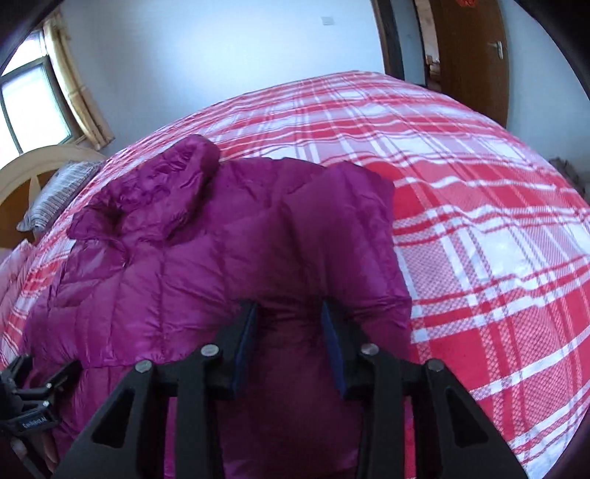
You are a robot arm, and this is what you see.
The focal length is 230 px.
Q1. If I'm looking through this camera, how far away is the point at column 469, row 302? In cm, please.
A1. 9.5 cm

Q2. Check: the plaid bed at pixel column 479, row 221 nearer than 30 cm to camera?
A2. yes

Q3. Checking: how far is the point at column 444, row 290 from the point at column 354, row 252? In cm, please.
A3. 6.1 cm

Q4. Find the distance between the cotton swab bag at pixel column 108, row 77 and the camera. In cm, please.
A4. not visible

